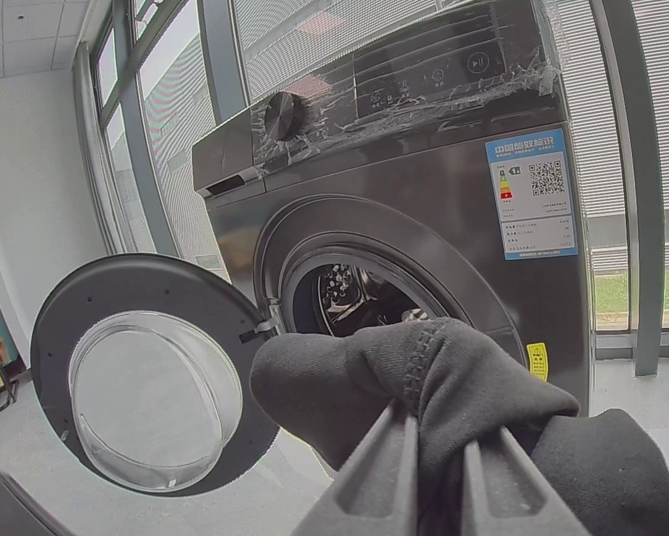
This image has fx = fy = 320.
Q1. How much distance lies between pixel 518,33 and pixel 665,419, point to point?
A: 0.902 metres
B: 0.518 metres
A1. A

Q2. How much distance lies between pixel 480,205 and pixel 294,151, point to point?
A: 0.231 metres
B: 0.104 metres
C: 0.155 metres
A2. A

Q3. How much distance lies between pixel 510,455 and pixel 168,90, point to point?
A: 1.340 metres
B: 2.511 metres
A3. B

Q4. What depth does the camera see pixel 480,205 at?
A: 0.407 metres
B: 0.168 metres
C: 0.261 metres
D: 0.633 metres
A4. C

